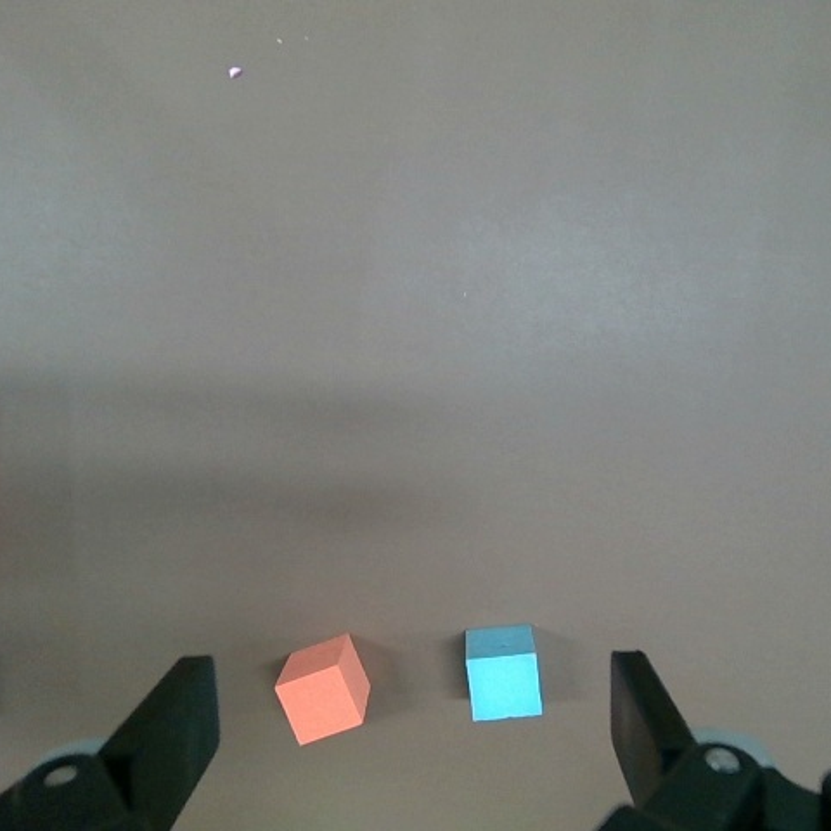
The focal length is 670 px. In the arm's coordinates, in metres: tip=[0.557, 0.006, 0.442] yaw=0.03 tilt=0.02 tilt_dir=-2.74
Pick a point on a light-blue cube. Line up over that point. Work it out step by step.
Light-blue cube: pixel (502, 670)
Where the gripper would land: (451, 424)
Offset right in the image: about 0.042 m
Offset up in the image: about -0.208 m
Image right, in the arm's axes = (cos(yaw), sin(yaw)) = (cos(0.03), sin(0.03)) = (1.000, 0.030)
Image up, in the arm's axes = (-sin(yaw), cos(yaw)) = (-0.030, 1.000)
Move = offset right * image right + offset up * image up = 0.042 * (1.000, 0.030) + (-0.208) * (-0.030, 1.000) = (0.048, -0.207) m
Goal = tip + move = (0.557, 0.006) + (0.048, -0.207) = (0.605, -0.201) m
Distance to move = sqrt(0.048^2 + (-0.207)^2) = 0.212 m
Lined up already (within 0.02 m)? 0.212 >= 0.02, so no
